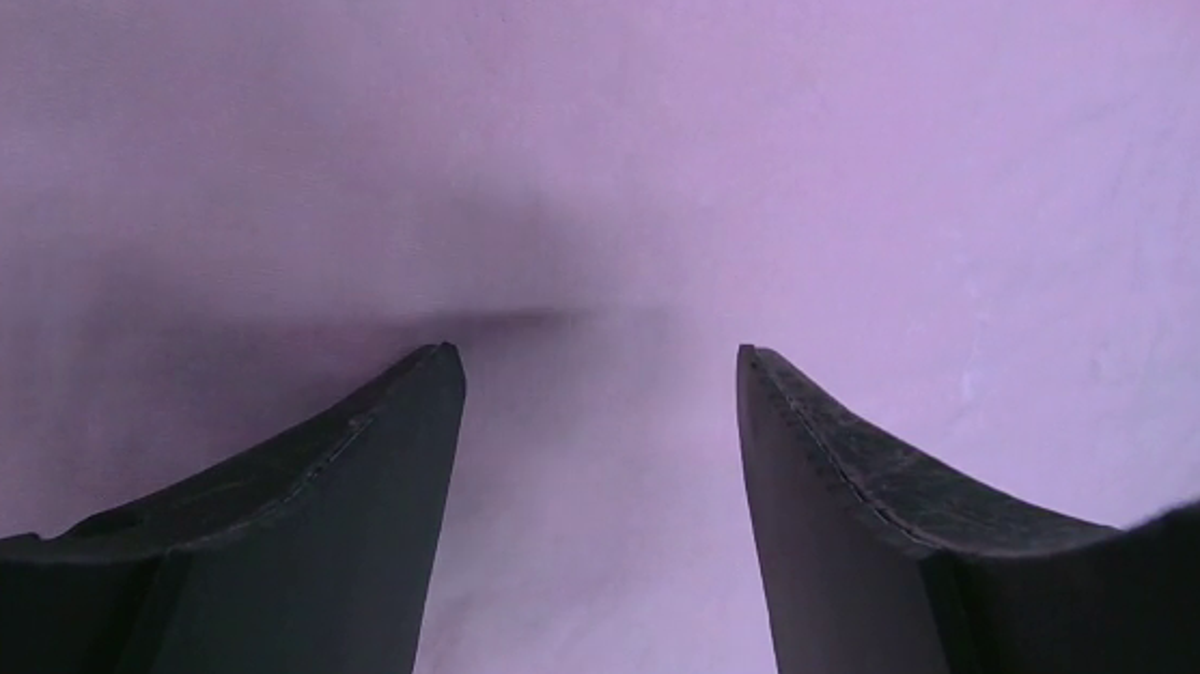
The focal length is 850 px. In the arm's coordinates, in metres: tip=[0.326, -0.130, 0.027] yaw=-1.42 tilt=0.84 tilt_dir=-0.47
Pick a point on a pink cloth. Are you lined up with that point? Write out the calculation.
Pink cloth: pixel (606, 65)
Going straight down, the gripper lands at: (550, 337)
Gap right in the image ≈ 0.012 m
Gap up in the image ≈ 0.051 m
Image right, in the arm's axes = (cos(yaw), sin(yaw)) = (cos(-1.42), sin(-1.42)) = (0.150, -0.989)
Image up, in the arm's axes = (-sin(yaw), cos(yaw)) = (0.989, 0.150)
Move = gap right · image right + gap up · image up = 0.012 · (0.150, -0.989) + 0.051 · (0.989, 0.150) = (0.052, -0.004) m
New position = tip + move = (0.326, -0.130) + (0.052, -0.004) = (0.378, -0.134) m
Distance to move = √(0.052² + (-0.004)²) = 0.052 m
Lined up (within 0.02 m)? 0.052 ≥ 0.02, so no
